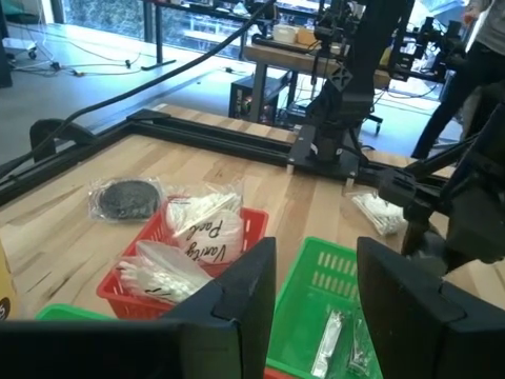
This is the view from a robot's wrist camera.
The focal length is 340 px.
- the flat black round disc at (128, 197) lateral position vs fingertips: left 22.5 cm
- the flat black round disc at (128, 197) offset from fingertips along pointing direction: 32.3 cm
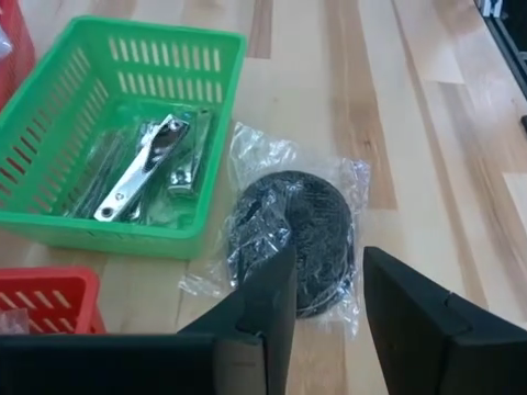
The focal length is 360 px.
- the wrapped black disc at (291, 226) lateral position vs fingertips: left 1.7 cm
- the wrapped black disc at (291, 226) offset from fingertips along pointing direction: 9.7 cm
